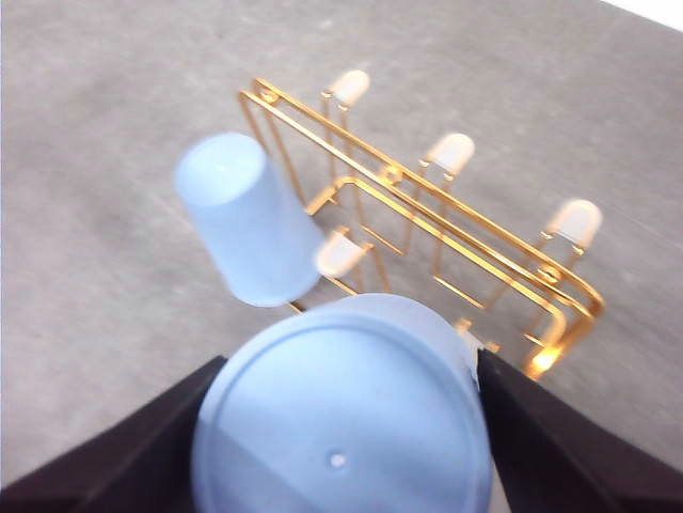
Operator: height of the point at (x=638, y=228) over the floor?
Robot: 0mm
